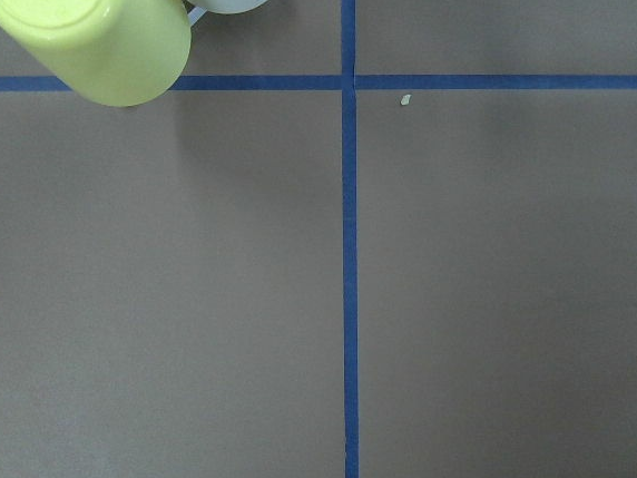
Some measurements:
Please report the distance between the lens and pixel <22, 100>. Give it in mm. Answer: 348 millimetres.
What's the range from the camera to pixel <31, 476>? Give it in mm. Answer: 369 millimetres.
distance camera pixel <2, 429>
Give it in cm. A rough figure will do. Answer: 37 centimetres.
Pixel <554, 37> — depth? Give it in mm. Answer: 355 millimetres.
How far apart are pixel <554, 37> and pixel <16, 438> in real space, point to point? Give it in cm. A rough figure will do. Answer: 47 centimetres.
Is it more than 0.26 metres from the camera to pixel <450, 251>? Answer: Yes.
